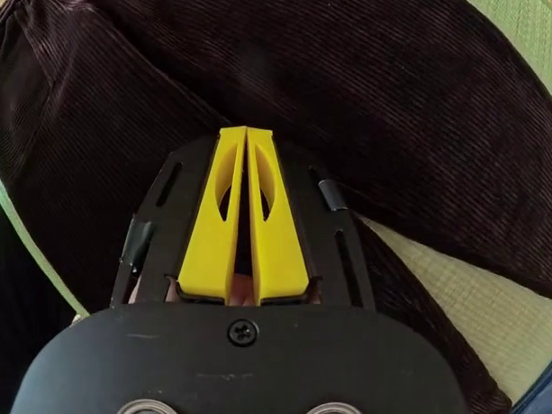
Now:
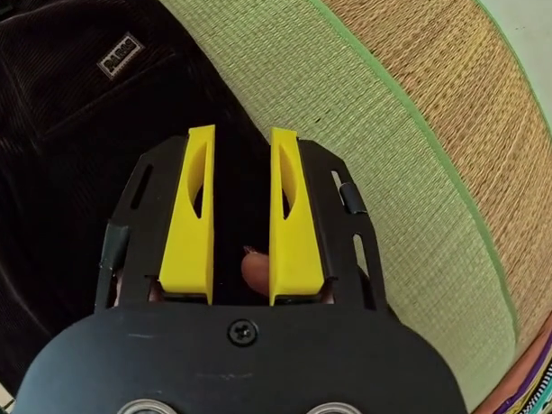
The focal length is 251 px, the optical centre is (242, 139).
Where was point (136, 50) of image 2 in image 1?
out of view
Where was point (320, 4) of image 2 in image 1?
out of view
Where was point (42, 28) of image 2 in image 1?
out of view
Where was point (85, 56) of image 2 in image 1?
out of view
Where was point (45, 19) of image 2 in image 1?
out of view
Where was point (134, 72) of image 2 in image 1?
out of view
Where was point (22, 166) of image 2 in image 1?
out of view
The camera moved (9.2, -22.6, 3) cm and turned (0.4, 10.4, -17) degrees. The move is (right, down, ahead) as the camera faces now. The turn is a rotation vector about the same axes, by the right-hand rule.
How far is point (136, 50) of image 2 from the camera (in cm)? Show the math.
In image 1: out of view, so can't triangulate
Estimated depth ≈ 21.7 cm
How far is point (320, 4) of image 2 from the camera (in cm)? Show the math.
In image 1: out of view, so can't triangulate
Estimated depth ≈ 23.7 cm
